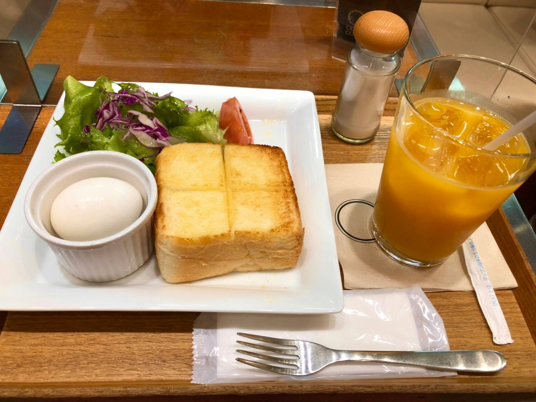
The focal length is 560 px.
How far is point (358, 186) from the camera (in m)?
0.448
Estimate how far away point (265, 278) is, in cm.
38.2
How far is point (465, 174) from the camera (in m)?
0.337
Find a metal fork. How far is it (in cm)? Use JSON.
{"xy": [326, 356], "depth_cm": 34.3}
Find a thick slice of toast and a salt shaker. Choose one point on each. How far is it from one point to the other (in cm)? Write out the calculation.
Thick slice of toast: at (224, 211), depth: about 37.5 cm
Salt shaker: at (368, 75), depth: about 44.1 cm
Difference across the image: about 15.2 cm
Depth difference = 44.1 - 37.5 = 6.6 cm
Total distance = sqrt(difference across the image^2 + depth difference^2) = sqrt(15.2^2 + 6.6^2) = 16.6 cm
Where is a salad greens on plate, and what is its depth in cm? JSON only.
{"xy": [130, 121], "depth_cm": 44.5}
